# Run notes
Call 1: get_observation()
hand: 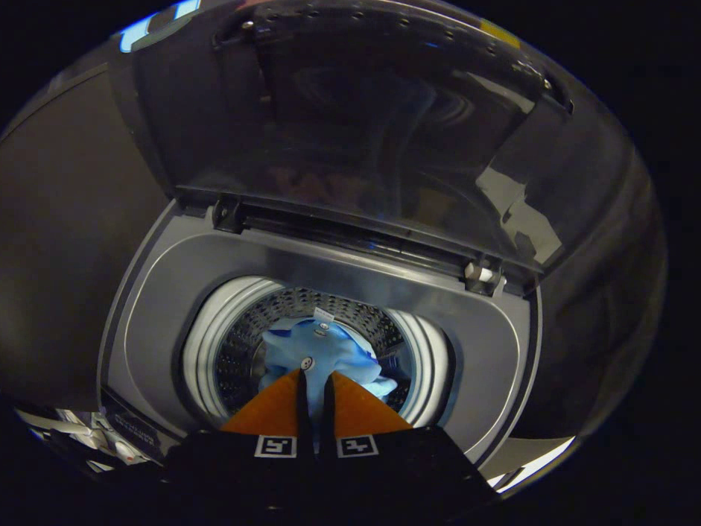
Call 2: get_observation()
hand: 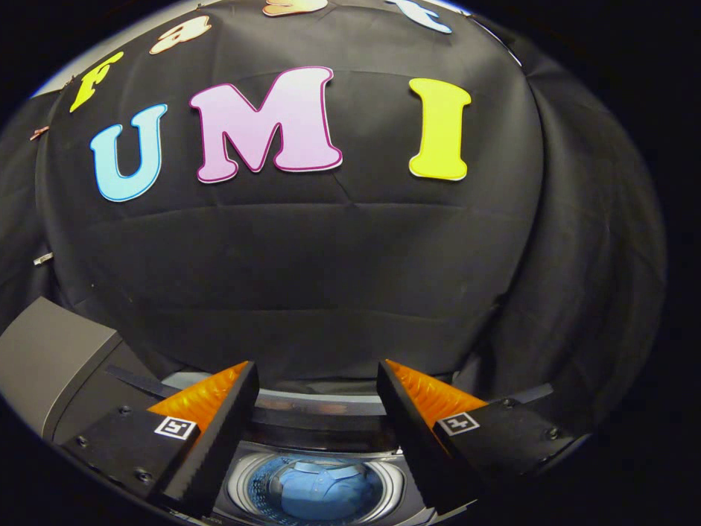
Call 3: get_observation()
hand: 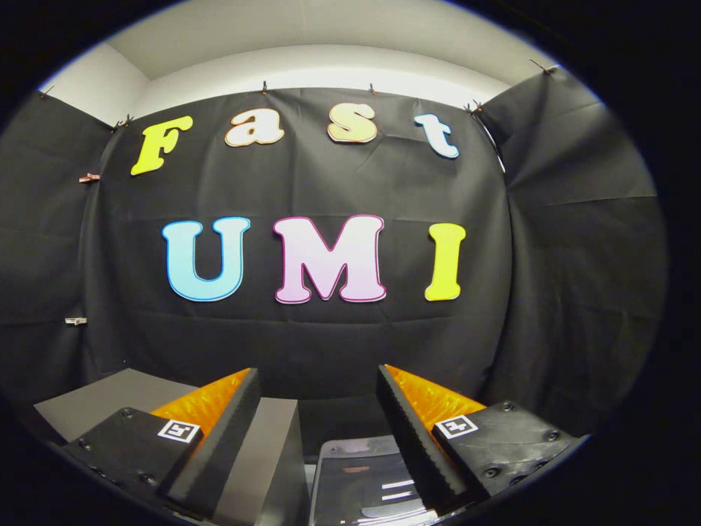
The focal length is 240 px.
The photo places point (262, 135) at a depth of 74.3 cm.
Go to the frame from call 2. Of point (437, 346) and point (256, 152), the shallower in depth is point (256, 152).
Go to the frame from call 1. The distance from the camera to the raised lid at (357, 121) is 11.7 cm.
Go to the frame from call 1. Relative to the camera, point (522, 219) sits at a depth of 14.5 cm.
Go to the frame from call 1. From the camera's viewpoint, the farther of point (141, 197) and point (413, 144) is point (141, 197).
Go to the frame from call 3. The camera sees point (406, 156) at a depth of 80.5 cm.
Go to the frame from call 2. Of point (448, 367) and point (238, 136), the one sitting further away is point (448, 367).
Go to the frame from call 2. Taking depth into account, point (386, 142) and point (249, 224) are 39.7 cm apart.
